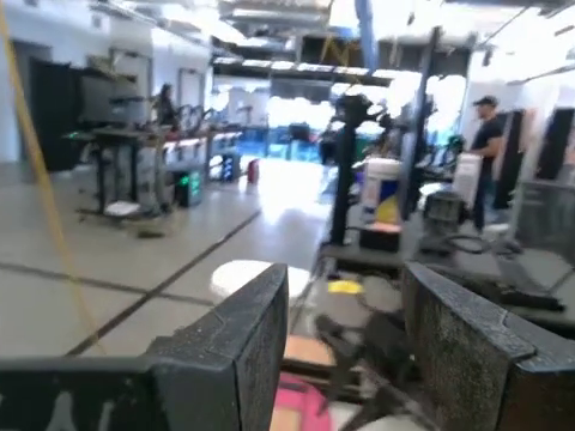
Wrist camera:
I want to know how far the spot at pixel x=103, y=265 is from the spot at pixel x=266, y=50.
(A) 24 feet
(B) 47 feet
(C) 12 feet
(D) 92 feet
C
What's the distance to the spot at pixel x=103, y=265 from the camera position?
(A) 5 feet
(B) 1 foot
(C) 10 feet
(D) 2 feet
C
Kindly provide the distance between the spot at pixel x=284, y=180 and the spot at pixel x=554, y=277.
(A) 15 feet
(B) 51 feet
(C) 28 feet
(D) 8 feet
A
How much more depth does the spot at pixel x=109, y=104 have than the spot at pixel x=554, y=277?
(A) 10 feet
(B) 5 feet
A
